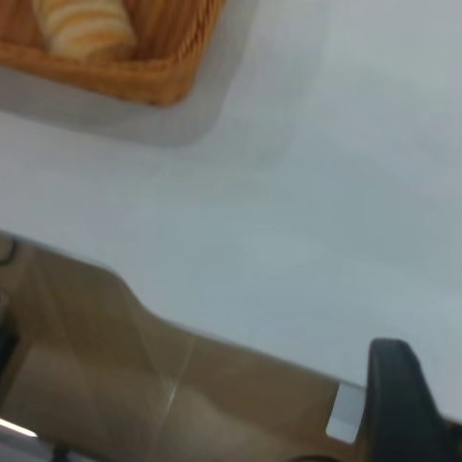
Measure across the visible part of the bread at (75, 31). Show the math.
True span ≈ 6.8 cm
Endpoints: (39, 31), (133, 31)
Apparent span = 133 − 39 = 94 px
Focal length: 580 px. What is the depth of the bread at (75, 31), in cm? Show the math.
Depth = focal length × true span / apparent span = 580 × 6.8 / 94 = 42.0 cm
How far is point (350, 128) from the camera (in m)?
0.471
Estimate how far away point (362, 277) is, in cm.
42.9
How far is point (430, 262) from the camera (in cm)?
43.4
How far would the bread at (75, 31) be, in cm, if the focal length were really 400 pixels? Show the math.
Depth = focal length × true span / apparent span = 400 × 6.8 / 94 = 28.9 cm
